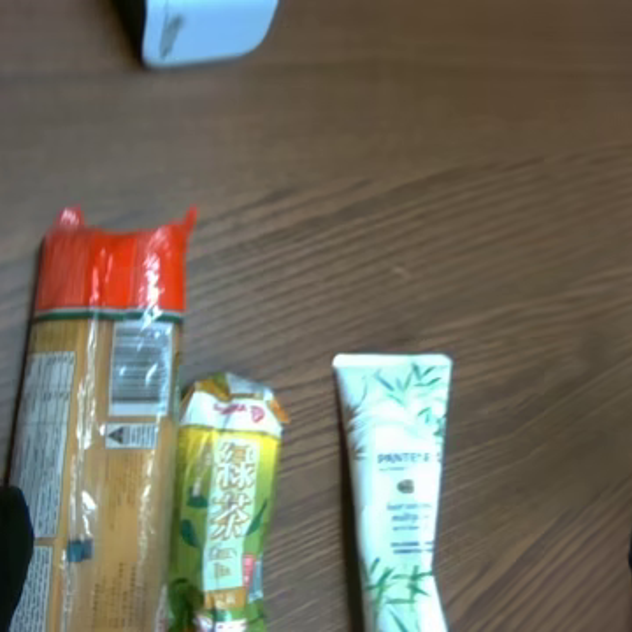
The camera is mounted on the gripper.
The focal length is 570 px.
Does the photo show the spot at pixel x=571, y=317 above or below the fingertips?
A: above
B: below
A: above
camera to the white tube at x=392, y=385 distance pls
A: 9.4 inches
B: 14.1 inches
B: 14.1 inches
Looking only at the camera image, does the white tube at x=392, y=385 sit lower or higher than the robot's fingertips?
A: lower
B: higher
B: higher
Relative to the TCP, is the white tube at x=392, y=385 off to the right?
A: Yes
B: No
A: Yes
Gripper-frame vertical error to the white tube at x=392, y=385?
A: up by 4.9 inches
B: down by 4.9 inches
B: down by 4.9 inches
